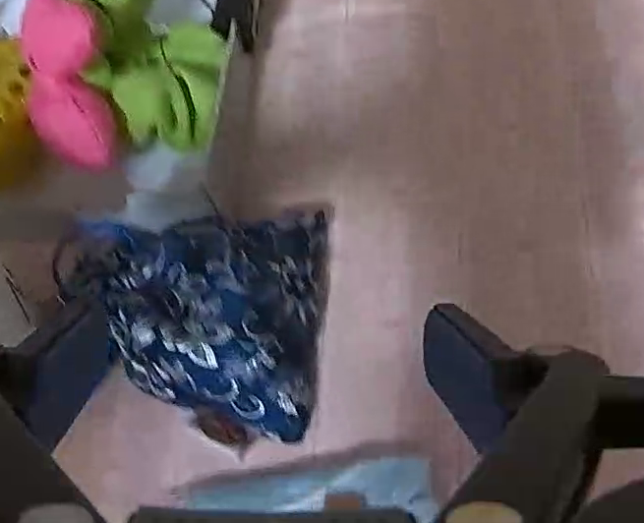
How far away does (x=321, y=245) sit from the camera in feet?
0.801

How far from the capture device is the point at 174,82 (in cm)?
25.9

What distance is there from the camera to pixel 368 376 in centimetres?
22.9

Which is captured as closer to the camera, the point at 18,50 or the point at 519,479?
the point at 519,479

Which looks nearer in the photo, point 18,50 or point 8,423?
point 8,423

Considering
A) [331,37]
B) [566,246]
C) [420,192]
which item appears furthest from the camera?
[331,37]

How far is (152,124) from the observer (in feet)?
0.839

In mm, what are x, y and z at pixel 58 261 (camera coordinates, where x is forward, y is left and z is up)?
(243, 90, -2)

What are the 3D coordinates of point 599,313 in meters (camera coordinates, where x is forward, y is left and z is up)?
(0.221, -0.087, -0.019)

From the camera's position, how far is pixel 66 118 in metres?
0.240

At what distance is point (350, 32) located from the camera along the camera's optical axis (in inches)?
11.57

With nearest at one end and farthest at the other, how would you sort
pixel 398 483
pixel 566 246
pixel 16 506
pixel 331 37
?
pixel 16 506 → pixel 398 483 → pixel 566 246 → pixel 331 37

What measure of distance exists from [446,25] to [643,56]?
0.268ft

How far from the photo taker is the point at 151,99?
254mm

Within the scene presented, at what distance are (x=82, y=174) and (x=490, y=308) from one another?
164 millimetres

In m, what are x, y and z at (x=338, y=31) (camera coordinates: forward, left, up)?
(0.296, -0.008, 0.095)

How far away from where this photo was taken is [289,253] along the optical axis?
23.3 cm

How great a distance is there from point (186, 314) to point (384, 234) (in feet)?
0.242

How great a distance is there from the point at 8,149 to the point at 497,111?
7.37 inches

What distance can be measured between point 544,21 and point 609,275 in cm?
11.4

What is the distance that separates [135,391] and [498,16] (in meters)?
0.202

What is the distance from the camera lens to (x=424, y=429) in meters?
0.217

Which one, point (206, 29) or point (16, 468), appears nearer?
point (16, 468)
